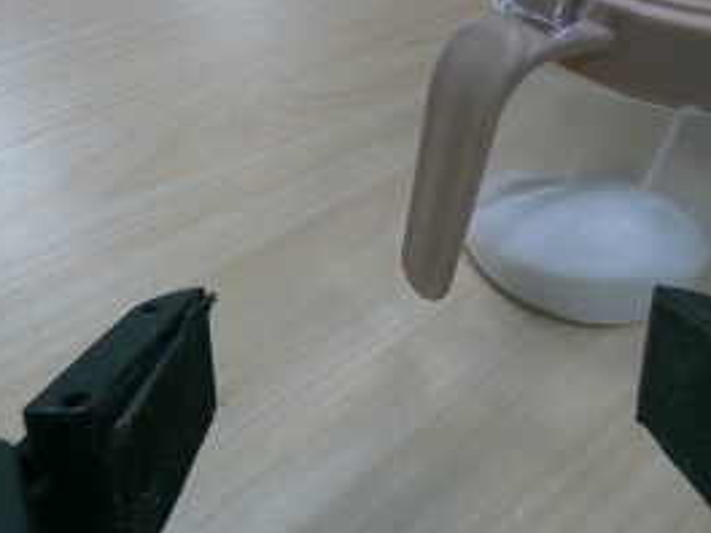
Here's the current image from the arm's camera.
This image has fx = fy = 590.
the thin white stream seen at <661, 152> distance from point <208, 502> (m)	0.134
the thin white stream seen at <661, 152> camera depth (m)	0.133
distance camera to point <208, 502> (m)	0.139
